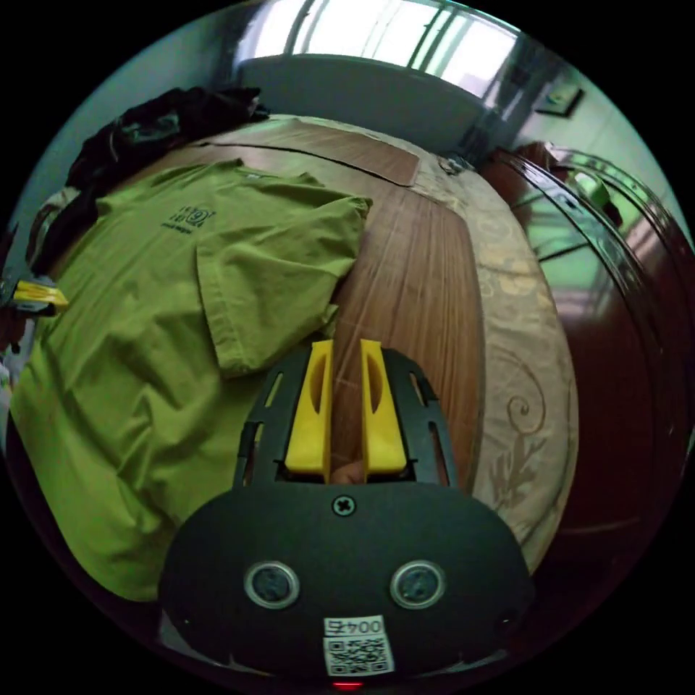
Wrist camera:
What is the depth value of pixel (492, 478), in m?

Around 0.179 metres.

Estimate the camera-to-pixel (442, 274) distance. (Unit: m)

Around 0.305 metres.

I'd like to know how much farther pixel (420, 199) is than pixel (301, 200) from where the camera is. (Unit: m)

Around 0.130 metres.

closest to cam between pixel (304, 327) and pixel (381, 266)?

Pixel (304, 327).

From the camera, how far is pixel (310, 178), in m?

Around 0.318 metres.

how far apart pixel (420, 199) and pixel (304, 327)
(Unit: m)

Around 0.501 metres.

